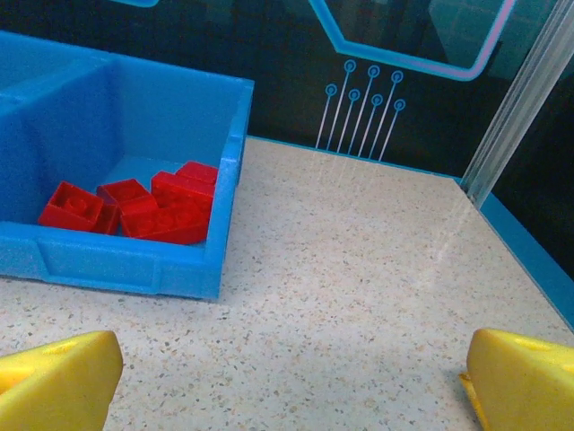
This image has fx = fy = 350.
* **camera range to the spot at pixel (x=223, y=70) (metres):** 0.525
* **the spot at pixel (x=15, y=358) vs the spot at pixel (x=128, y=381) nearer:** spot at pixel (x=15, y=358)
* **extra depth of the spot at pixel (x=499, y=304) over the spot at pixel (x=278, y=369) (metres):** 0.099
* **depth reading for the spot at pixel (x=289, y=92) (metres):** 0.541
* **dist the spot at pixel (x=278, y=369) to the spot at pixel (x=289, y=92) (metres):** 0.428
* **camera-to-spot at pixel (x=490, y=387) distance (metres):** 0.084
